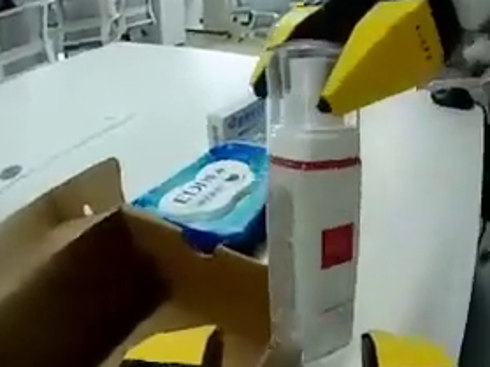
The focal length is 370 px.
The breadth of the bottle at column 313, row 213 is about 3.1 centimetres.
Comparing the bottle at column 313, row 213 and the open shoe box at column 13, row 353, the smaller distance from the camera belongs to the bottle.
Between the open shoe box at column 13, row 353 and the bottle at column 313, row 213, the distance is 22.3 centimetres.
